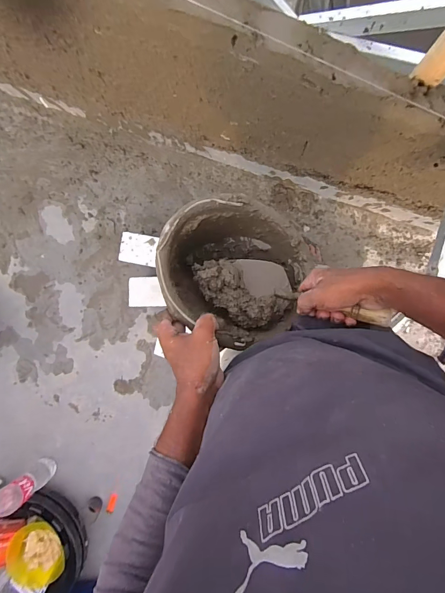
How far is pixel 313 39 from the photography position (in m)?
0.664

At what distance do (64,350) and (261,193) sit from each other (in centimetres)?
96.0

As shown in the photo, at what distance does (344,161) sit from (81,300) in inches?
41.35

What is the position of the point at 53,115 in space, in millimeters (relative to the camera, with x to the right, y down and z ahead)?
(-621, -671, 1311)

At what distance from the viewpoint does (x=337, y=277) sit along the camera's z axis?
462 mm

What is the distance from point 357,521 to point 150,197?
1.284 meters

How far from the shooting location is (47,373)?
4.681 ft

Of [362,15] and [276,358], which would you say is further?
[362,15]

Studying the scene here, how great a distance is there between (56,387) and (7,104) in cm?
108.1

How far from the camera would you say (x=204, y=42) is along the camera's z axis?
0.672 metres

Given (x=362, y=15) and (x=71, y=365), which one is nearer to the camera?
(x=362, y=15)

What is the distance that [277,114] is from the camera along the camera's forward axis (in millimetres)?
850

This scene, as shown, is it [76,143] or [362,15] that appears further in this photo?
[76,143]

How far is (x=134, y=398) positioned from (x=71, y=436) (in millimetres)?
288

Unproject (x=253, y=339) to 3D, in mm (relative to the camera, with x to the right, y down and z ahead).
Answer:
(46, 63, 525)

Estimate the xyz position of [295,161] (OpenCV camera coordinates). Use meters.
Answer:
(0.227, -0.420, 1.080)

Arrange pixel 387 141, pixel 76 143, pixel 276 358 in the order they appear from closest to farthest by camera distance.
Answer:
pixel 276 358
pixel 387 141
pixel 76 143

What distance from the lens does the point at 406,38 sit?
0.980 m

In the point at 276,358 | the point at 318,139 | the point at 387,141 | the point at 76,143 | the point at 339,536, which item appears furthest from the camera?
the point at 76,143

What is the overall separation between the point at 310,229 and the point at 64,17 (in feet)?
3.057

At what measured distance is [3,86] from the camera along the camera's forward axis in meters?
1.277

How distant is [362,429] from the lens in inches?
9.64

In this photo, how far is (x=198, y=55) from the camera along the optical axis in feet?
2.366
